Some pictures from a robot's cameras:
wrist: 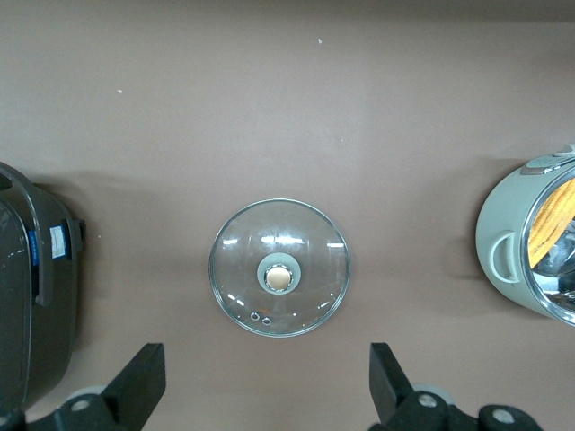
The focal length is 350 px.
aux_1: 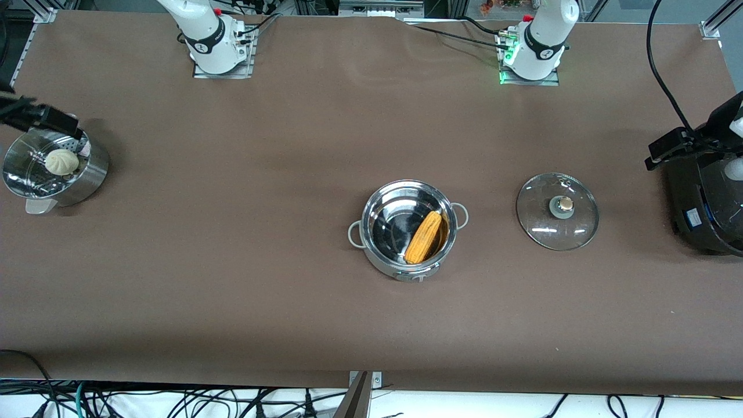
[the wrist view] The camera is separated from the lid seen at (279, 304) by 603 mm.
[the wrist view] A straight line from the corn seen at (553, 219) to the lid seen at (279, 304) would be 441 mm long.
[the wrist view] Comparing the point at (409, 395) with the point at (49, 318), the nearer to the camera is the point at (409, 395).
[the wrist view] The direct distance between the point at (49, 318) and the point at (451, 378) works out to 655 mm.
